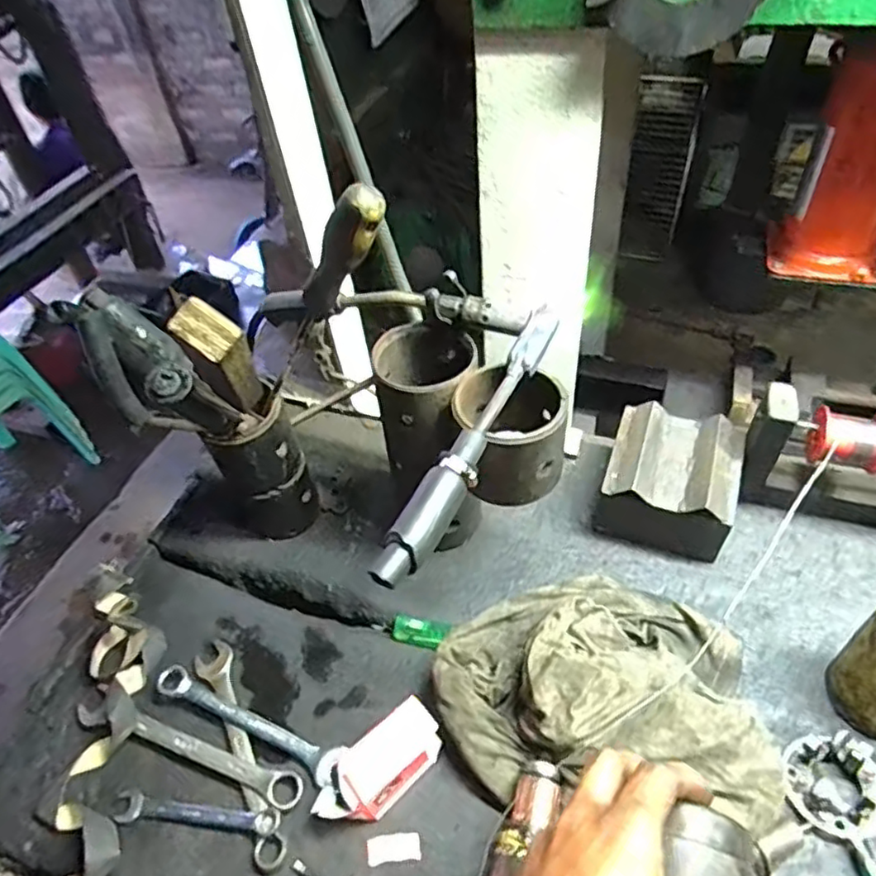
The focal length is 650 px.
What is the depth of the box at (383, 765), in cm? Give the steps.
Edges: (310, 813), (438, 725)
True span across the view ≈ 12.5 cm
Span in pixels = √((438 - 310)² + (813 - 725)²) = 155 px
Depth = focal length · true span / span in pixels = 650 · 12.5 / 155 = 52.4 cm
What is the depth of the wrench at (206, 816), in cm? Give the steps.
Edges: (125, 807), (279, 821)
True span across the view ≈ 12.6 cm
Span in pixels = √((279 - 125)² + (821 - 807)²) = 155 px
Depth = focal length · true span / span in pixels = 650 · 12.6 / 155 = 52.8 cm
